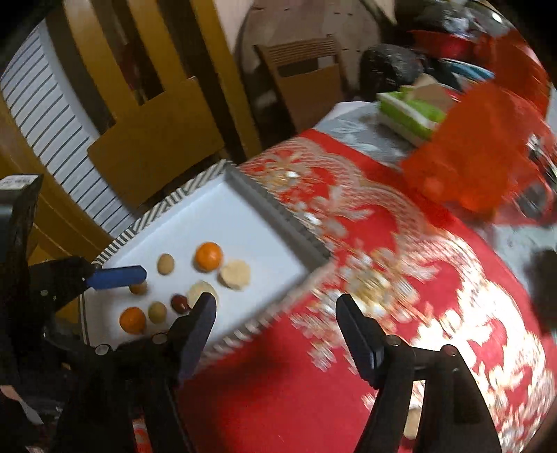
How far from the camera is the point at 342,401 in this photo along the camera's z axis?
5.63 inches

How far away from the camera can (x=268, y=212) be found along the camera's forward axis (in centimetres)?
26.3

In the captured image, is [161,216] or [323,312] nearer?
[323,312]

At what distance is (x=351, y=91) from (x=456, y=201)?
0.783 meters

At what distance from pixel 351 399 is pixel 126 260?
0.352 m

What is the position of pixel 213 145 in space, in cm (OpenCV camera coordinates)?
(-19.9, -31.0, 62.7)

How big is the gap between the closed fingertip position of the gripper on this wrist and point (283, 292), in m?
0.083

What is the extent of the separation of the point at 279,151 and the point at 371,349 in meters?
0.339

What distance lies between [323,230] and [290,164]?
136 mm

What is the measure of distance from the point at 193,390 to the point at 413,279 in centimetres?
25.6

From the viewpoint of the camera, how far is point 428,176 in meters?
0.217

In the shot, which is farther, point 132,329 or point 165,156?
point 165,156

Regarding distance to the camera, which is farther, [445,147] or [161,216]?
[161,216]

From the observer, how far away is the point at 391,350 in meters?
0.067

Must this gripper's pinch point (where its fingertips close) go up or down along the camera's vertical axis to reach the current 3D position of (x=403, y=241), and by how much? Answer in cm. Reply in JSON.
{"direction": "up", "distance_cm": 3.5}

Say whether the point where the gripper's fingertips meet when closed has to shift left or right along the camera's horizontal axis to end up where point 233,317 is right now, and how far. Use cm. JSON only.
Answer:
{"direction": "left", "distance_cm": 4.3}

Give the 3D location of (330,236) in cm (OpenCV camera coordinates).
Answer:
(6.3, -0.5, 23.8)

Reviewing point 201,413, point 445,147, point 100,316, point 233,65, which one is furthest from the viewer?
point 233,65

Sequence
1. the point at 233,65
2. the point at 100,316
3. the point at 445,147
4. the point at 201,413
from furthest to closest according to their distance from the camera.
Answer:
1. the point at 233,65
2. the point at 100,316
3. the point at 445,147
4. the point at 201,413

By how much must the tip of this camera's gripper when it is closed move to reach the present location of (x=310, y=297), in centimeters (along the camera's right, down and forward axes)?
(3.4, 2.0, 7.5)

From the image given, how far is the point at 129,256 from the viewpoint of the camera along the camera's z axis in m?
0.284

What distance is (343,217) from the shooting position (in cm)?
24.8

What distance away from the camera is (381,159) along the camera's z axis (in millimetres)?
297

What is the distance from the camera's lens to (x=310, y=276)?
214 millimetres

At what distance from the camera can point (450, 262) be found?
18.4cm

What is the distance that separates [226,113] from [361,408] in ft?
2.704

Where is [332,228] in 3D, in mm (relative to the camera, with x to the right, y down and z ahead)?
(67, -15, 243)
